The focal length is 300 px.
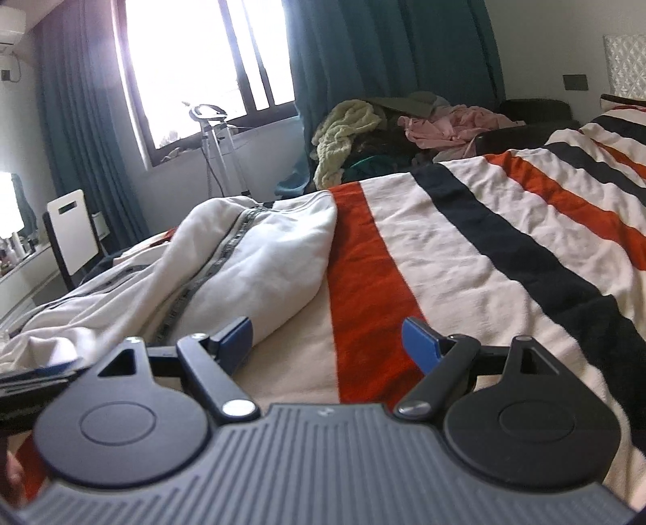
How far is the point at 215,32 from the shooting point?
1463 millimetres

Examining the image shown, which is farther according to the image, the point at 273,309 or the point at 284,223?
the point at 284,223

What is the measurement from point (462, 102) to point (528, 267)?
1.752 metres

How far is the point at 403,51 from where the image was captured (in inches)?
57.62

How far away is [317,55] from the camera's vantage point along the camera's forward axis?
4.645 feet

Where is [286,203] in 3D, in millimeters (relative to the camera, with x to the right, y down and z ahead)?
(-97, -108, 683)

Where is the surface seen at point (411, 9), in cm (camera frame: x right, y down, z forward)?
(50.5, -147.0, 135.3)

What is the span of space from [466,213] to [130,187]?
1.879m

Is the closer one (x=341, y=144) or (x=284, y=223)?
(x=284, y=223)

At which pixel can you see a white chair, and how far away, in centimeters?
(72,230), 104.1 centimeters

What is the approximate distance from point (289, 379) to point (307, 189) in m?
1.283

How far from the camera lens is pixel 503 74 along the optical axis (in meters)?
1.527

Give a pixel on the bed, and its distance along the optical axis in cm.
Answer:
[464,258], 35.4 cm

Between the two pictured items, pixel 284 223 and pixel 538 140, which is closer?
pixel 284 223

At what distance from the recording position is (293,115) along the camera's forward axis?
1685mm

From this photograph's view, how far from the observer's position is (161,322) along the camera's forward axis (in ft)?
0.926

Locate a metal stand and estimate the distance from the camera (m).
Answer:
[213,153], 1.536 m

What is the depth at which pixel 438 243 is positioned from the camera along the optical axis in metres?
0.406

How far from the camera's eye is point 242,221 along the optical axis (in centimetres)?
47.7

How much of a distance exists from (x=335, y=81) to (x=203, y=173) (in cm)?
93.2
